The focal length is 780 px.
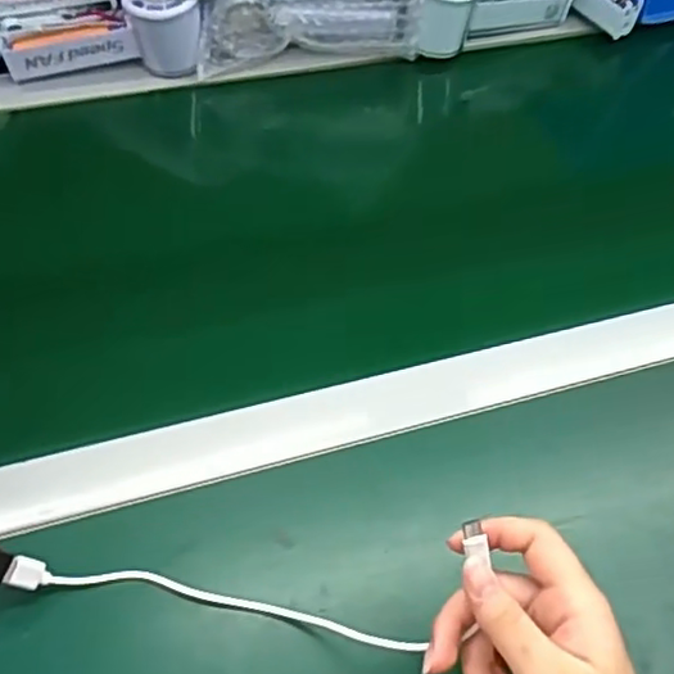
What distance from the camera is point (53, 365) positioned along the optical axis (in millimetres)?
853

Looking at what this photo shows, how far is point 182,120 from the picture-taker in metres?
0.681

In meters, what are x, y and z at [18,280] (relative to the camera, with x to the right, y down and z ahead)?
(-0.321, -0.057, 0.807)

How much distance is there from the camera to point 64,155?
0.780 meters

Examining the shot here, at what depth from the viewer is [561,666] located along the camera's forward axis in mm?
295

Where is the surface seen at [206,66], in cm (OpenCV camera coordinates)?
(-10.3, -21.4, 62.7)

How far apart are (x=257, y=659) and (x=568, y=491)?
0.194 meters

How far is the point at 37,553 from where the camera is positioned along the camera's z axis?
391 mm

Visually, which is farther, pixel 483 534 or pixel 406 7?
pixel 406 7

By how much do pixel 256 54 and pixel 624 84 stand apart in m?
0.381

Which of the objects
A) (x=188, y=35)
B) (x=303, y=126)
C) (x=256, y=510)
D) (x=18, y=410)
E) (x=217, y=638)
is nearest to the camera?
(x=217, y=638)

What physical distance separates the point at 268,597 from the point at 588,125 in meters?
0.628

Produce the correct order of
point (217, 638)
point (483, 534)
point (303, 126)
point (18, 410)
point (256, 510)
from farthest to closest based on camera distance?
point (18, 410) → point (303, 126) → point (256, 510) → point (217, 638) → point (483, 534)

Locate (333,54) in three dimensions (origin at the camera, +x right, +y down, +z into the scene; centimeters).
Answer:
(-0.3, -23.0, 64.1)

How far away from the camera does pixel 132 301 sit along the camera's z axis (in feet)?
2.889

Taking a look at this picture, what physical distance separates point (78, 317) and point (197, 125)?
11.08 inches

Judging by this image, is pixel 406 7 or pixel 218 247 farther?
pixel 218 247

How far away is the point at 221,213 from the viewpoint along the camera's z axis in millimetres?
853

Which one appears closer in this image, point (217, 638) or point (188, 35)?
point (217, 638)

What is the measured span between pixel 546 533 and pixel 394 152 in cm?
54.8

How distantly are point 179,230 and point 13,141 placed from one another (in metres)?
0.181

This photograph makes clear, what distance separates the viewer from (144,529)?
0.413 m

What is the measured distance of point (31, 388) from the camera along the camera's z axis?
2.778 ft
